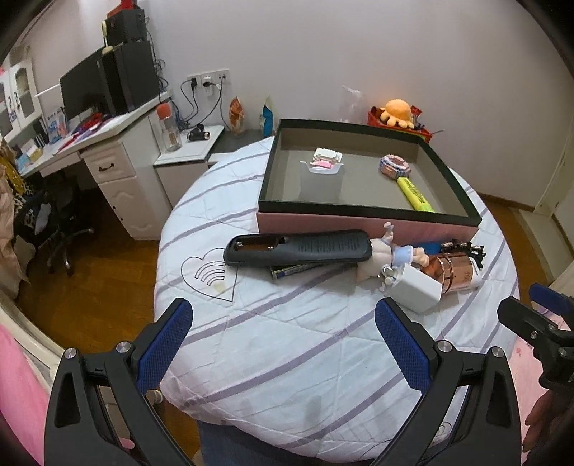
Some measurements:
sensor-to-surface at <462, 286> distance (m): 0.176
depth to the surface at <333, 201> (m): 0.270
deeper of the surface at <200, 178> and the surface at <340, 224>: surface at <200, 178>
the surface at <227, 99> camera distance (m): 1.042
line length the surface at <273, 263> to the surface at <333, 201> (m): 0.116
